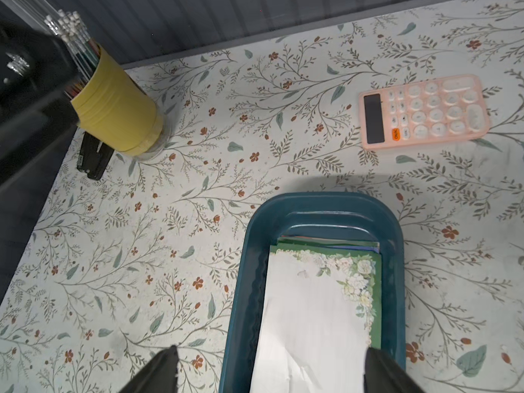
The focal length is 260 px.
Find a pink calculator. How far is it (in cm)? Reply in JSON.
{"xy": [432, 110], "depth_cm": 32.0}
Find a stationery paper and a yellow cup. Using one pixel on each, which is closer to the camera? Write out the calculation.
Stationery paper: pixel (321, 314), depth ≈ 29.0 cm
Yellow cup: pixel (118, 113), depth ≈ 39.4 cm
Depths: 29.0 < 39.4
Answer: stationery paper
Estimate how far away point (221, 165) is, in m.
0.429
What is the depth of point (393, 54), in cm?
38.2
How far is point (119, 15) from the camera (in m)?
0.551
